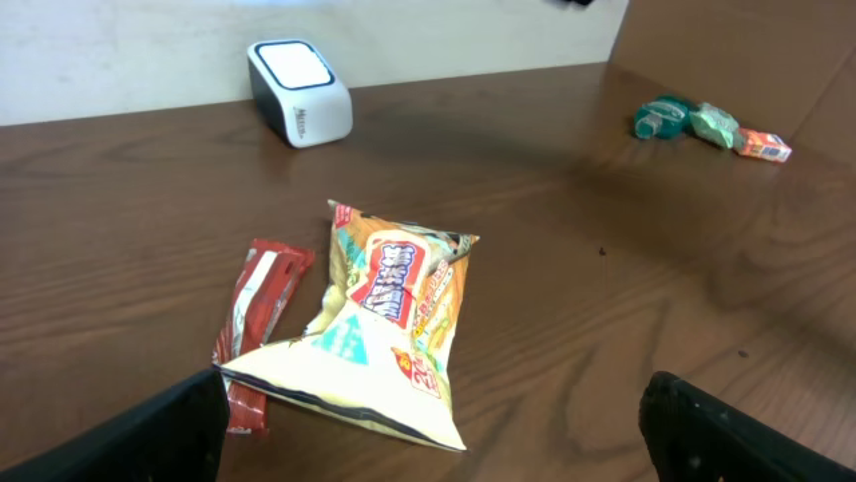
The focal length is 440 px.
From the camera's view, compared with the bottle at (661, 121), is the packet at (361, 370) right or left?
left
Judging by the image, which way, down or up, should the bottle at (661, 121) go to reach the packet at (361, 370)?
down
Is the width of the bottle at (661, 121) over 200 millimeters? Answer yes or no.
no
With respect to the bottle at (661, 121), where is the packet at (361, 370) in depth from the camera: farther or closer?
closer
